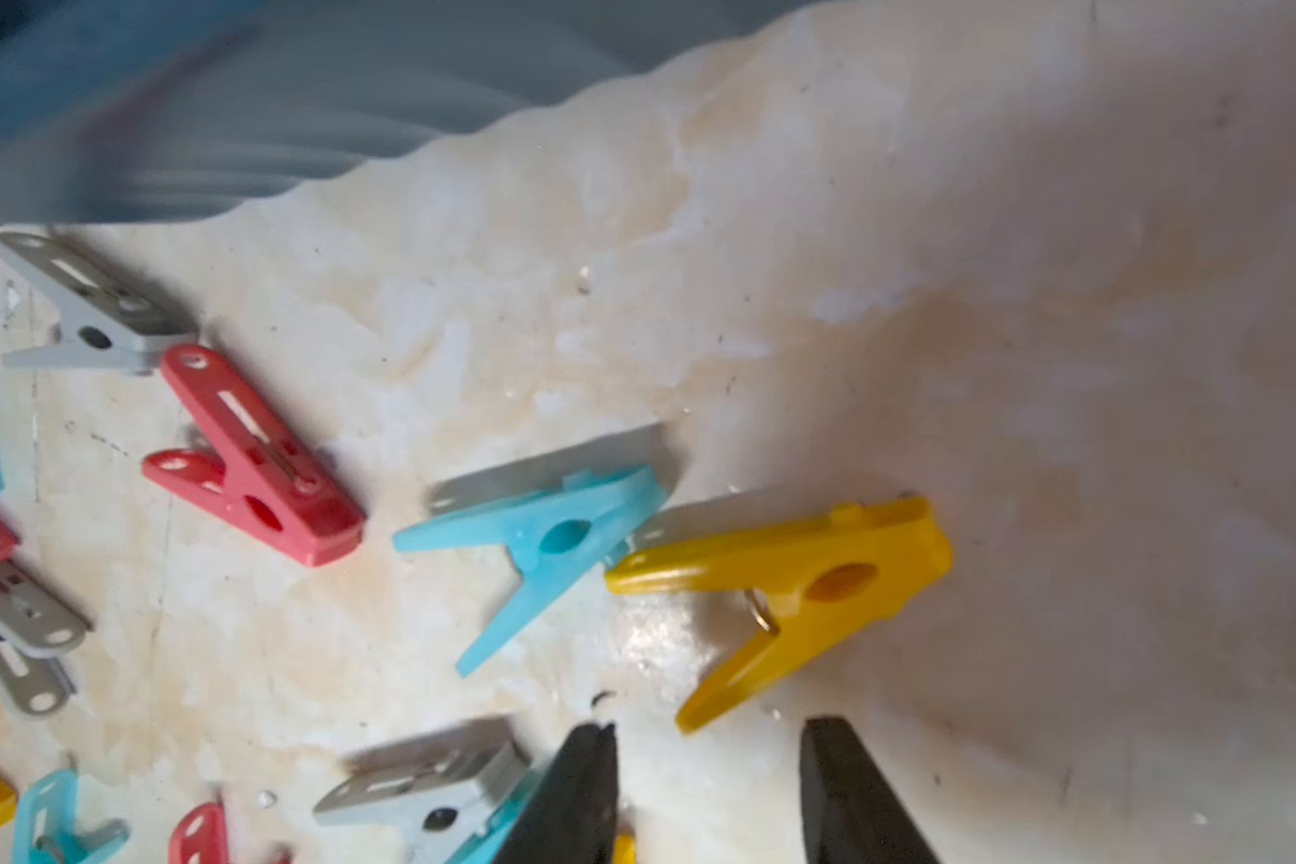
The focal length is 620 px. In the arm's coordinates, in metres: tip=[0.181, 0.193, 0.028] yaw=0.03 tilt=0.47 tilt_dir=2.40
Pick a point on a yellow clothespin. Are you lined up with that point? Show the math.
Yellow clothespin: at (840, 568)
Going straight down, the gripper lands at: (732, 720)
Offset right in the picture ≈ 0.017 m
Offset up in the picture ≈ 0.028 m
Picture right, in the arm's axes = (cos(yaw), sin(yaw)) = (cos(0.03), sin(0.03)) = (1.000, 0.030)
Picture up, in the arm's axes = (-sin(yaw), cos(yaw)) = (-0.030, 1.000)
Move = offset right * picture right + offset up * picture up = 0.017 * (1.000, 0.030) + 0.028 * (-0.030, 1.000) = (0.016, 0.029) m
Target = tip + move = (0.181, 0.193) + (0.016, 0.029) = (0.197, 0.222) m
Length of the move = sqrt(0.016^2 + 0.029^2) = 0.033 m
Lined up (within 0.02 m)? 0.033 >= 0.02, so no
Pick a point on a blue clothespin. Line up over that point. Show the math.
Blue clothespin: at (563, 529)
Going straight down, the gripper lands at: (732, 720)
Offset right in the picture ≈ -0.031 m
Offset up in the picture ≈ 0.029 m
Picture right, in the arm's axes = (cos(yaw), sin(yaw)) = (cos(0.03), sin(0.03)) = (1.000, 0.030)
Picture up, in the arm's axes = (-sin(yaw), cos(yaw)) = (-0.030, 1.000)
Move = offset right * picture right + offset up * picture up = -0.031 * (1.000, 0.030) + 0.029 * (-0.030, 1.000) = (-0.032, 0.028) m
Target = tip + move = (0.181, 0.193) + (-0.032, 0.028) = (0.149, 0.221) m
Length of the move = sqrt((-0.032)^2 + 0.028^2) = 0.043 m
Lined up already (within 0.02 m)? 0.043 >= 0.02, so no
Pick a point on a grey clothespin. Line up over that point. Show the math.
Grey clothespin: at (434, 794)
Going straight down, the gripper lands at: (732, 720)
Offset right in the picture ≈ -0.063 m
Offset up in the picture ≈ -0.027 m
Picture right, in the arm's axes = (cos(yaw), sin(yaw)) = (cos(0.03), sin(0.03)) = (1.000, 0.030)
Picture up, in the arm's axes = (-sin(yaw), cos(yaw)) = (-0.030, 1.000)
Move = offset right * picture right + offset up * picture up = -0.063 * (1.000, 0.030) + (-0.027) * (-0.030, 1.000) = (-0.062, -0.029) m
Target = tip + move = (0.181, 0.193) + (-0.062, -0.029) = (0.119, 0.164) m
Length of the move = sqrt((-0.062)^2 + (-0.029)^2) = 0.068 m
Lined up already (within 0.02 m)? 0.068 >= 0.02, so no
